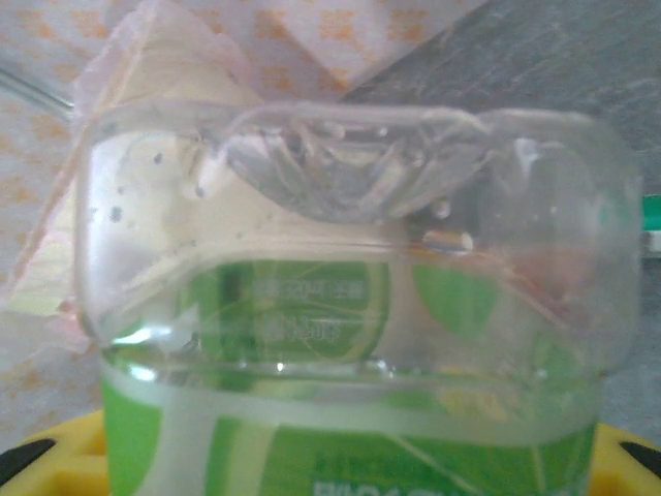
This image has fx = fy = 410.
Would you say point (593,18) or point (329,20) is farther from the camera?
Point (329,20)
Please report the distance between the lens and point (153,61). Give it in inches.
9.9 inches
Does point (131,447) sit beyond the 1 inch mark from the camera? Answer yes or no.
Yes
Please estimate how far point (496,18) lies from point (329,20). Give it in inches.
8.4 inches
How far back from the lens is point (496,18), in inches?
18.3 inches
I'm trying to tell which is farther from the camera, point (7,261) or point (368,30).
Point (7,261)
Distance of point (153,61) relative to point (368,30), in inches?
15.1 inches
